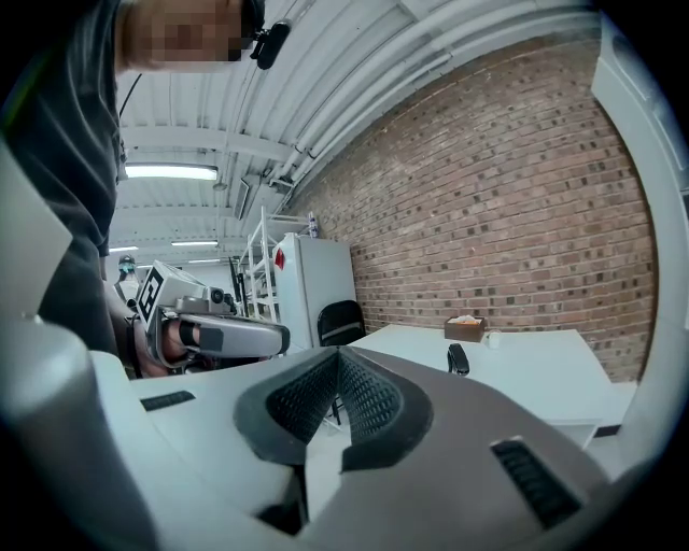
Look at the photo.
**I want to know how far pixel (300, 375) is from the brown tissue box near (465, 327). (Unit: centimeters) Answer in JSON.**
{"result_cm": 94.5}

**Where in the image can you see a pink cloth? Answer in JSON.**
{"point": null}

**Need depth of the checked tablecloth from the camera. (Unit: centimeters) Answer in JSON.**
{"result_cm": null}

